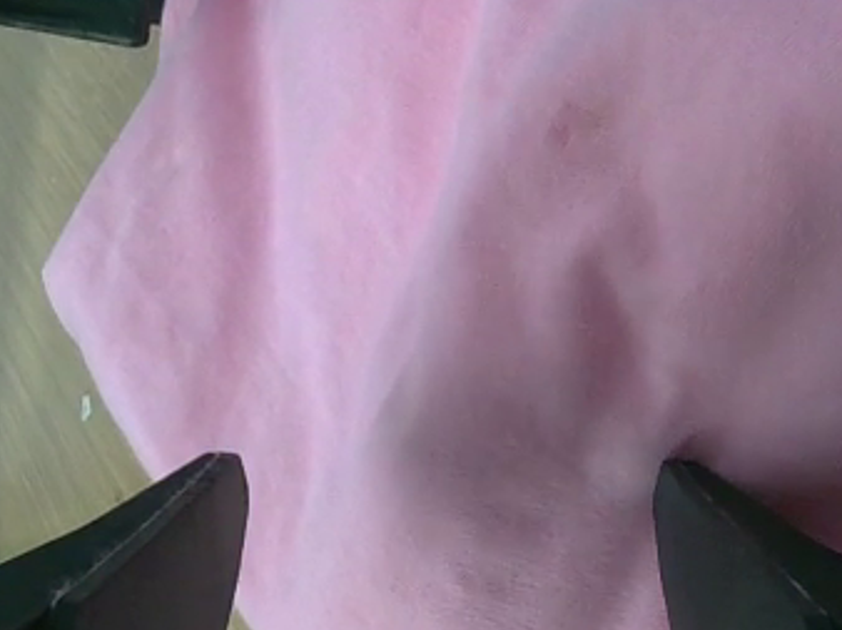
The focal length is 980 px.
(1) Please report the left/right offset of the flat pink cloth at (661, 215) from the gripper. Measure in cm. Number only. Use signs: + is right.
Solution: 3.0
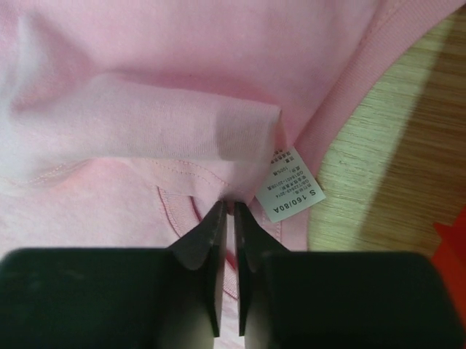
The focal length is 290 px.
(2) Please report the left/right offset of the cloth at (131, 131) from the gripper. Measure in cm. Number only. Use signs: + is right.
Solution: -3.5
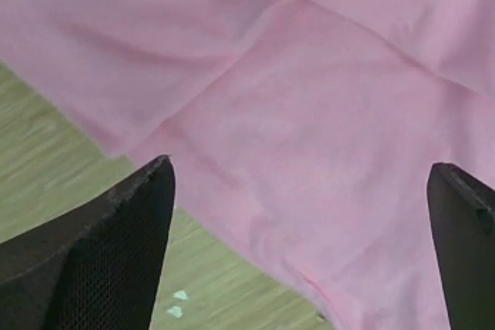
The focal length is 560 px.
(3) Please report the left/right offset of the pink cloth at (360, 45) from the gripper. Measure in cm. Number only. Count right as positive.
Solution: 2.5
